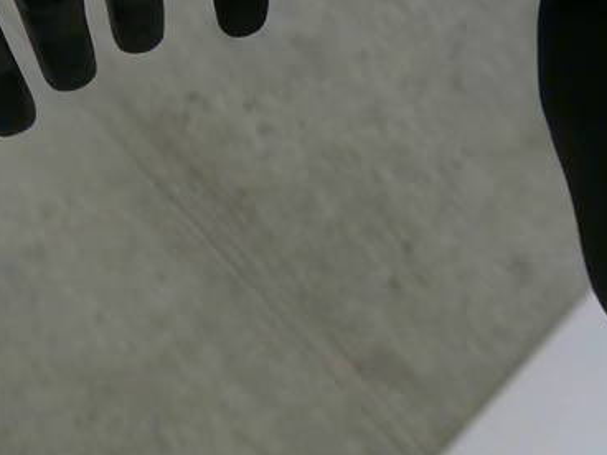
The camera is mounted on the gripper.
(1) Depth-wise, which is further back, the spot at pixel (228,107) or the spot at pixel (132,417)?
Solution: The spot at pixel (228,107) is further away.
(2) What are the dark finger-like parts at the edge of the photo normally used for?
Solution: They look like parts of a gripper, which is normally used for grasping and holding things.
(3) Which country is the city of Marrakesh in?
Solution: Marrakesh is in Morocco.
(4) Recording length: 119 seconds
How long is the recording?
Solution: 119 seconds
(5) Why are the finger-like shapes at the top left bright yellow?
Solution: They aren't yellow; they are black.
(6) Work out how far the grey carpeted floor at (56,361) is from the camera's viewpoint. Answer in cm. No need to be exact.
Solution: Depth: 56 cm.
(7) Tell me how far it is between the spot at pixel (337,419) and the grey carpeted floor at (56,361). Answer in cm. No need to be exact.
Solution: I'd say 27 cm.
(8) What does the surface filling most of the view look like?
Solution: It is a dull grey, slightly mottled surface with faint diagonal streaks.
